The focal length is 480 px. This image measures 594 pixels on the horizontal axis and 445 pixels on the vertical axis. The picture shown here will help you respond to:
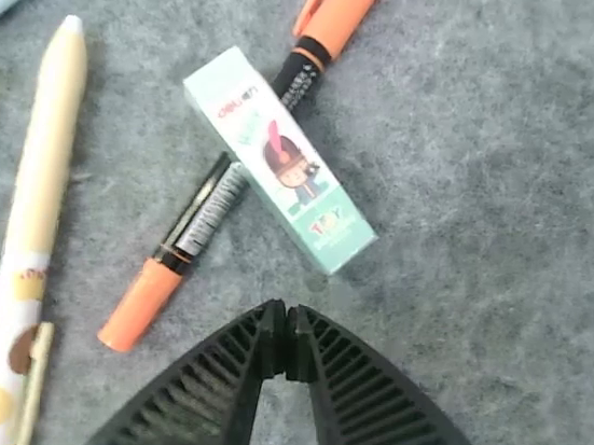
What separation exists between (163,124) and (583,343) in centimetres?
13.9

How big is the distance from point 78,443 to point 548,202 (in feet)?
0.492

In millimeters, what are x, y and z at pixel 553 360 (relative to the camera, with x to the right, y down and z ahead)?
(73, 39, 133)

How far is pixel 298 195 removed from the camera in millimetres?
130

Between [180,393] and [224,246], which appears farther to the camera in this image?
[224,246]

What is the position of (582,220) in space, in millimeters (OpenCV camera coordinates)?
(85, -1, 140)

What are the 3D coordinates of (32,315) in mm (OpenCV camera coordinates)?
(-74, 26, 141)

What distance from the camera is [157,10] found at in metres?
0.159

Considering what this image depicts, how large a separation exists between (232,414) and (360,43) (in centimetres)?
11.6

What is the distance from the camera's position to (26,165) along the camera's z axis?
0.142 m

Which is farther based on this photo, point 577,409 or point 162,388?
point 577,409

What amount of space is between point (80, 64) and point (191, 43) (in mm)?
33

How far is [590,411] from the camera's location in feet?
0.428

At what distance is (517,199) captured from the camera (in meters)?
0.142

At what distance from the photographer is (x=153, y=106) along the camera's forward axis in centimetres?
15.3

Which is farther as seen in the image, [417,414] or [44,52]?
[44,52]

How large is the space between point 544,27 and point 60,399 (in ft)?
0.597

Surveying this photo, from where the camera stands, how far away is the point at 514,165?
144 millimetres

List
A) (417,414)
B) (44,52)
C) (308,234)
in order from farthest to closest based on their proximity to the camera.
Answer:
(44,52) > (308,234) > (417,414)

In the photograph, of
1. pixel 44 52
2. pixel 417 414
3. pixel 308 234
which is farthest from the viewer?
pixel 44 52

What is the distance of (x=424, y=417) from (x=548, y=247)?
78mm

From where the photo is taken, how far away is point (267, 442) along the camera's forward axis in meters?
0.133

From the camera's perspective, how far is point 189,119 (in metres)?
0.152
